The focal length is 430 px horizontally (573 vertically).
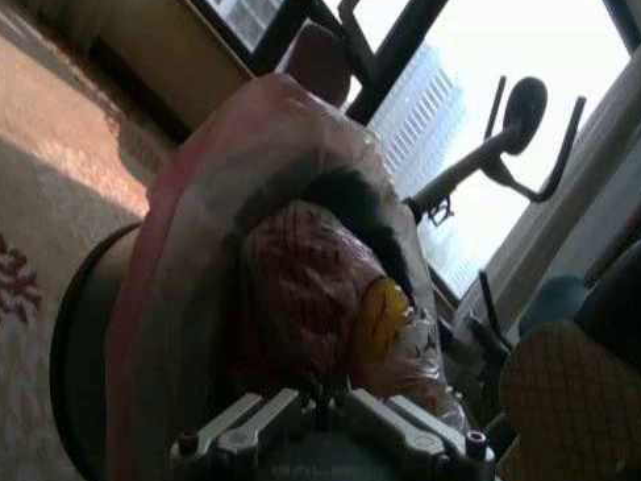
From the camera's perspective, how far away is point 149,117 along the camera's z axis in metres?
2.13

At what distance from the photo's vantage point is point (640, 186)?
2.96 meters

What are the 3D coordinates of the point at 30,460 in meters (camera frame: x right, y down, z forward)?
(-0.400, 0.227, 0.562)

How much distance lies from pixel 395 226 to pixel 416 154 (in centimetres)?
252.3

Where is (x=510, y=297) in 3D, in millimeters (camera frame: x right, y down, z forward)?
(1295, 292, 3018)

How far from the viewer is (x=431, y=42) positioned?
2.64m

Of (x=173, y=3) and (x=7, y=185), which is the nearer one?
(x=7, y=185)

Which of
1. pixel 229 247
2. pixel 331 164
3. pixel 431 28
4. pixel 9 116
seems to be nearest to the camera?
pixel 229 247

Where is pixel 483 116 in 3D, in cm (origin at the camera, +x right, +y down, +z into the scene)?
(104.6, -60.0, 282.8)

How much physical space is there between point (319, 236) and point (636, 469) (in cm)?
73.0

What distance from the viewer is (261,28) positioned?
7.751 ft

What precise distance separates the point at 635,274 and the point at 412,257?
0.77m

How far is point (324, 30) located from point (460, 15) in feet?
3.00

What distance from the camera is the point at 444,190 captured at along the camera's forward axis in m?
1.81

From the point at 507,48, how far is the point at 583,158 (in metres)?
0.73

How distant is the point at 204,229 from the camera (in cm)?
26.8

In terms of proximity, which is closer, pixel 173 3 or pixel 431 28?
pixel 173 3

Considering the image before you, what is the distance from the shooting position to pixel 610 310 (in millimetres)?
906

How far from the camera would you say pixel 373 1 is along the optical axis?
245.2cm

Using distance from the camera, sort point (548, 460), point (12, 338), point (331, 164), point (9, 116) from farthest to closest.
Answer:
point (9, 116) → point (548, 460) → point (12, 338) → point (331, 164)

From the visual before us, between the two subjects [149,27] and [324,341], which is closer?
[324,341]

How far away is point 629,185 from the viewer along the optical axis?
2.99 m

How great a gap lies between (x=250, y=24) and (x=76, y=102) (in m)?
1.10
